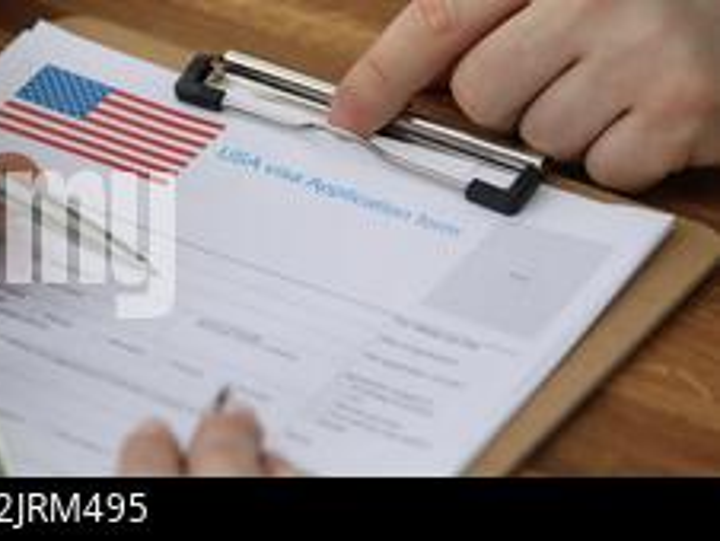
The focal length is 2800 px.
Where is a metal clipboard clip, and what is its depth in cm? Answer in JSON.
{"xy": [390, 144], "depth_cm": 87.6}
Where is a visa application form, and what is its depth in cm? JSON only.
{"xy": [253, 313], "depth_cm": 81.3}
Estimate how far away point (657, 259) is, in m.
0.83
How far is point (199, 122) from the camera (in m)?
0.89
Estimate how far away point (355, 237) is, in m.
0.84
